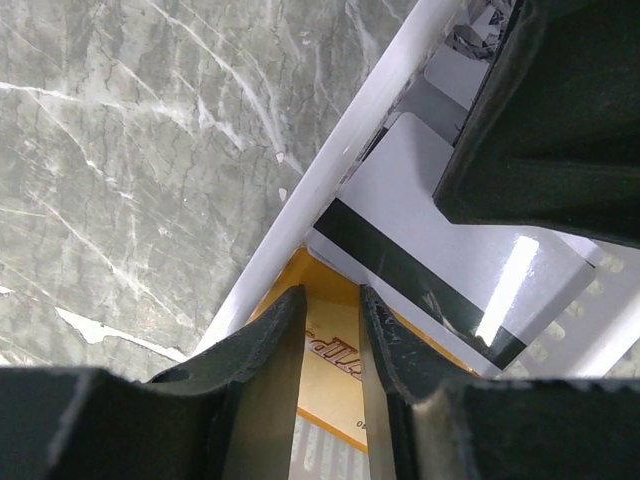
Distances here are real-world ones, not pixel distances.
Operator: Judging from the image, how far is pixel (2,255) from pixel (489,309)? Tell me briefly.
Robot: I'd say 18.6 centimetres.
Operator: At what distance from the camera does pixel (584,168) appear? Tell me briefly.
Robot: Somewhere near 8.2 centimetres.
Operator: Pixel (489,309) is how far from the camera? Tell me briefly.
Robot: 14.8 centimetres, roughly.
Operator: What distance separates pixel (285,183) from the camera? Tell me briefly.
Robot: I'd estimate 16.1 centimetres.
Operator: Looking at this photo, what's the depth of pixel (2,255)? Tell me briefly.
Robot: 17.5 centimetres or so.
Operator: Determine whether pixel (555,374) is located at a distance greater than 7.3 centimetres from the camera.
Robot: yep
